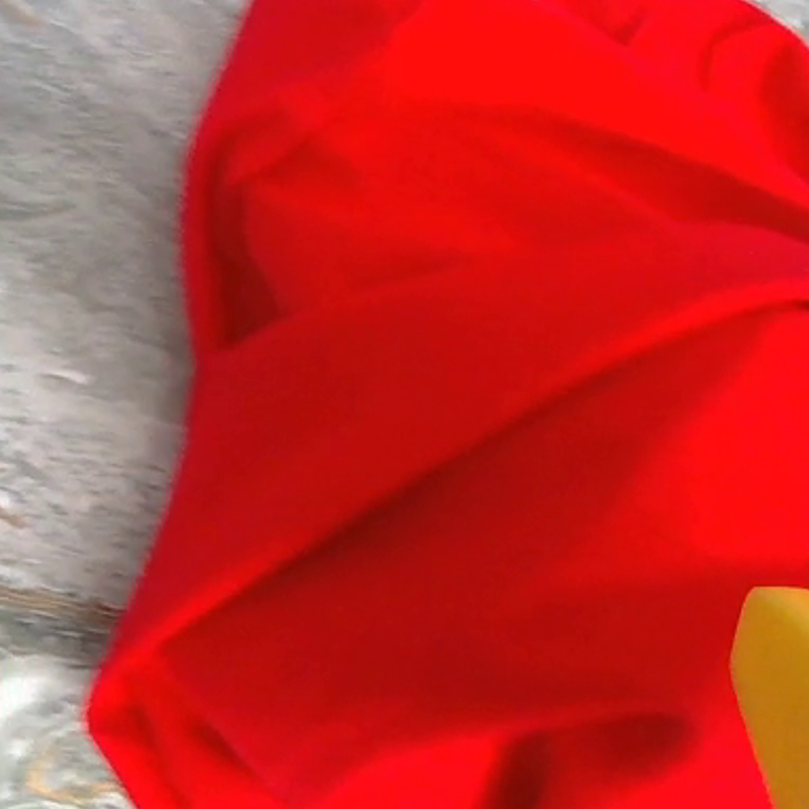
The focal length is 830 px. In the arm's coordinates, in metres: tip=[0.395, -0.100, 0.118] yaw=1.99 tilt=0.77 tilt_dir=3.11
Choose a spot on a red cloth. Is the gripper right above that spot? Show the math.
Red cloth: at (566, 388)
Spot straight below the gripper: (233, 597)
Gap right in the picture ≈ 0.039 m
Gap up in the picture ≈ 0.032 m
Picture right, in the arm's axes = (cos(yaw), sin(yaw)) = (cos(1.99), sin(1.99)) = (-0.407, 0.913)
Picture up, in the arm's axes = (-sin(yaw), cos(yaw)) = (-0.913, -0.407)
Move = gap right × picture right + gap up × picture up = 0.039 × (-0.407, 0.913) + 0.032 × (-0.913, -0.407) = (-0.045, 0.023) m
Goal = tip + move = (0.395, -0.100) + (-0.045, 0.023) = (0.350, -0.077) m
Distance to move = √((-0.045)² + 0.023²) = 0.051 m
Lined up (within 0.02 m)? 0.051 ≥ 0.02, so no
